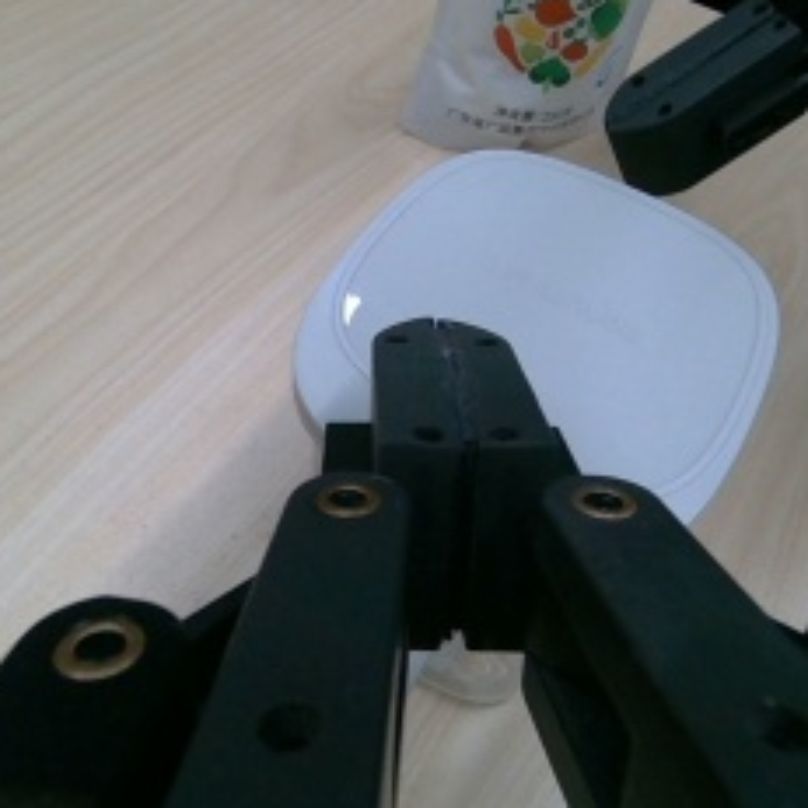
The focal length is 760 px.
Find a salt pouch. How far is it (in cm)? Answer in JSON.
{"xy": [526, 57], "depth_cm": 29.8}
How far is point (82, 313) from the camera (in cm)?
27.0
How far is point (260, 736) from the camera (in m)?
0.050
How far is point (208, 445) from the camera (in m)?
0.243
